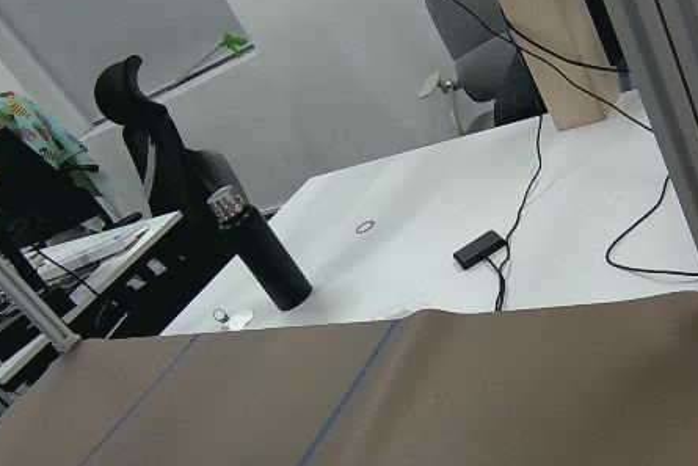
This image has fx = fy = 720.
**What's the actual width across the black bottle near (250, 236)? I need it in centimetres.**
The black bottle near (250, 236): about 6.7 centimetres.

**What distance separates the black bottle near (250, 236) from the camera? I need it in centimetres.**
Roughly 117.9 centimetres.

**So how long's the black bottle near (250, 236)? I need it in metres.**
around 0.233 metres

